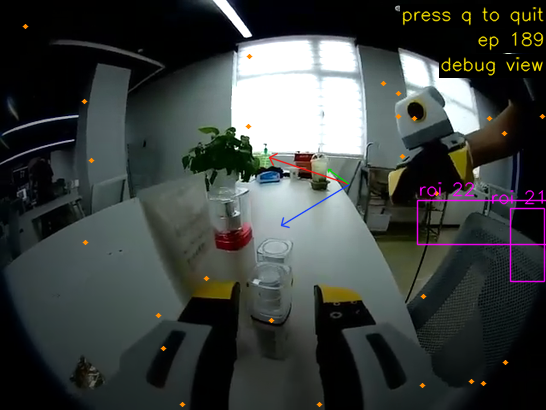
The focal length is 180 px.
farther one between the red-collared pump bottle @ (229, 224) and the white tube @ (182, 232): red-collared pump bottle
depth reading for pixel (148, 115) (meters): 2.41
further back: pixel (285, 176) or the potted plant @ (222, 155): pixel (285, 176)
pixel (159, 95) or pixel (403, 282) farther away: pixel (159, 95)
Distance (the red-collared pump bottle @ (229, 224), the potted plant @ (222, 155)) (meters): 0.69
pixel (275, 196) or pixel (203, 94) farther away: pixel (203, 94)
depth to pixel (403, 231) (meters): 2.08
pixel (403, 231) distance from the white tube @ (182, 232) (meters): 2.73
